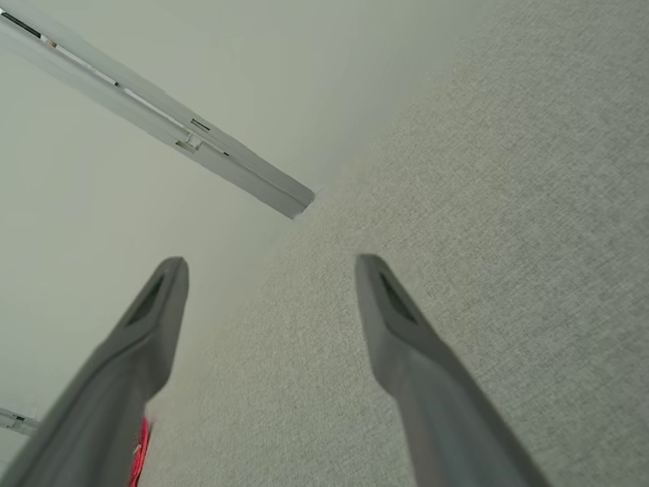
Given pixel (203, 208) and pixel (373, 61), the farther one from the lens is pixel (203, 208).
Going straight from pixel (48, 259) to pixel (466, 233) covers 0.850 metres.
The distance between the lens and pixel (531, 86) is 0.271 metres.
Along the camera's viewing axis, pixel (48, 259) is 0.802 metres out.
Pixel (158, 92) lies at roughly 0.652 metres from the camera.
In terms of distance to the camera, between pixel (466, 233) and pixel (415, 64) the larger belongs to pixel (415, 64).
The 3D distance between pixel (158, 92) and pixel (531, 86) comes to 0.567 metres.
